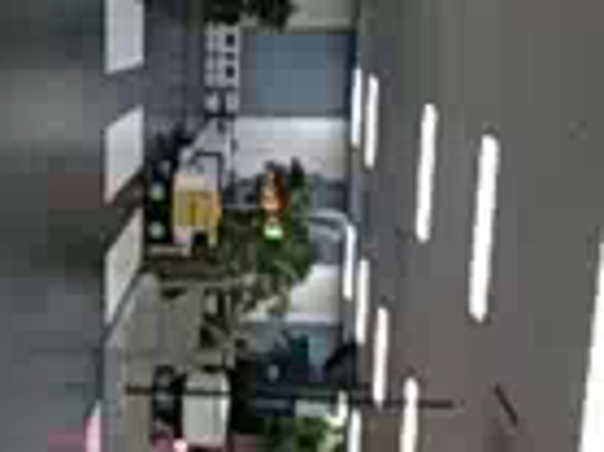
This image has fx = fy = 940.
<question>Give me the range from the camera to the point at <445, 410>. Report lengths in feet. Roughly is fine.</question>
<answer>25 feet</answer>
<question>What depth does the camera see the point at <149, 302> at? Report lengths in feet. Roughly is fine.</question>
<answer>28 feet</answer>
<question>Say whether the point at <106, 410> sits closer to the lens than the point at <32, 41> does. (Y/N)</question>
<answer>N</answer>
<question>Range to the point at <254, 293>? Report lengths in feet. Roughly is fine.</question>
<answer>31 feet</answer>
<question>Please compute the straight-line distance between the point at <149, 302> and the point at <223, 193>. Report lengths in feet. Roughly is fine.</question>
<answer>8 feet</answer>
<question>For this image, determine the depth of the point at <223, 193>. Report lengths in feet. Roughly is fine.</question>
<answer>35 feet</answer>
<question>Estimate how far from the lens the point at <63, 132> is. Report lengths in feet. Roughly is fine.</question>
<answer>17 feet</answer>
